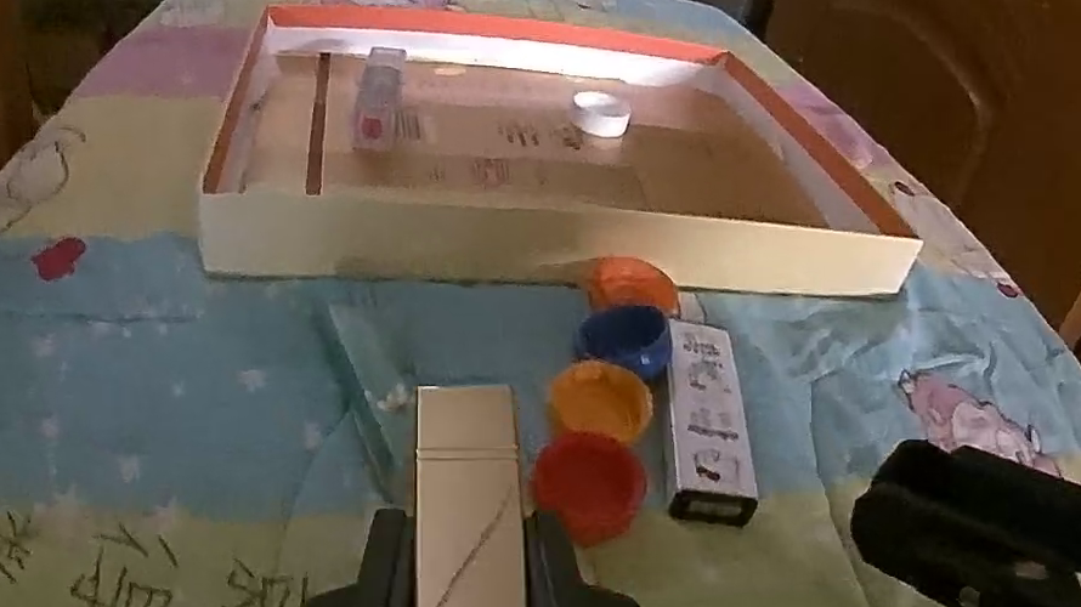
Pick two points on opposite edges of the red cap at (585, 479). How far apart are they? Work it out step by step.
Real size ≈ 3.1 cm
Endpoints: (548, 443), (630, 523)
Size in the image = √((630 - 548)² + (523 - 443)²) = 115 px
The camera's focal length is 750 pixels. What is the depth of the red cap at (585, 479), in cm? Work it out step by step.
Distance from the camera = focal length · real size / size in the image = 750 · 3.1 / 115 = 20.2 cm
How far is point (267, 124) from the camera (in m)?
0.342
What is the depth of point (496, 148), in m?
0.345
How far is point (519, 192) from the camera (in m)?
0.320
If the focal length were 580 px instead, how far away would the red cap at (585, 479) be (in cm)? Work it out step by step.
Distance from the camera = focal length · real size / size in the image = 580 · 3.1 / 115 = 15.6 cm
